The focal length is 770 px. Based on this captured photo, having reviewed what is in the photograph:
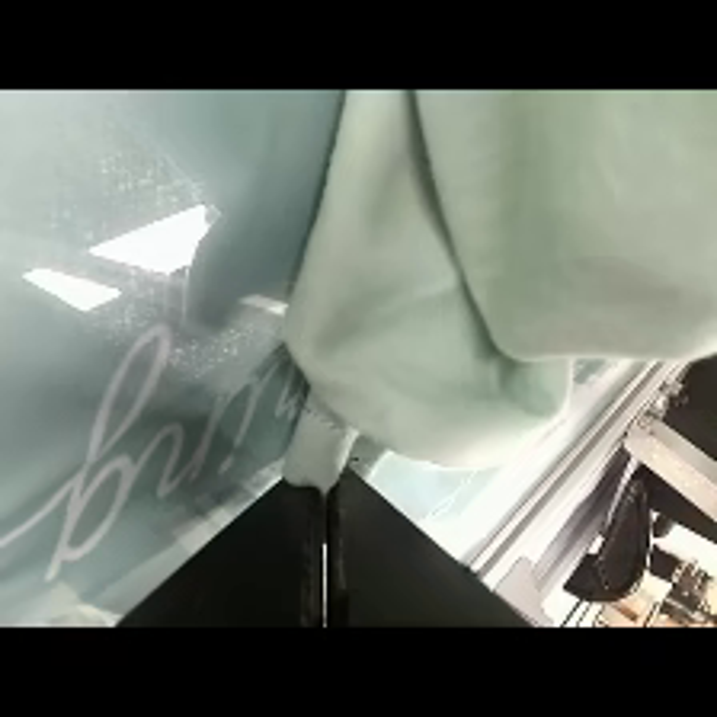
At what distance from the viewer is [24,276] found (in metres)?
0.095

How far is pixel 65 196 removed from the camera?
3.70 inches

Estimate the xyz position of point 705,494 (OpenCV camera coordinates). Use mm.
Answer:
(205, 68, 423)

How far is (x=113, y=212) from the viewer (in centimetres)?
10.1

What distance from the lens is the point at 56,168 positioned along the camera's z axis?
91 millimetres

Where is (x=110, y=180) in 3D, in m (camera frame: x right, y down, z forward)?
(-0.028, -0.024, 0.098)

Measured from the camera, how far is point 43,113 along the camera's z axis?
0.086m

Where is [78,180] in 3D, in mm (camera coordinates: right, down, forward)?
(-31, -23, 94)

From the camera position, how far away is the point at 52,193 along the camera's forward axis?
9.3 centimetres

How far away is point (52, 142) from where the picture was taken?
0.089 meters

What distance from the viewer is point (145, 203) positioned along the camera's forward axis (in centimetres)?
10.4

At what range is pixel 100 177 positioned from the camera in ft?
0.316
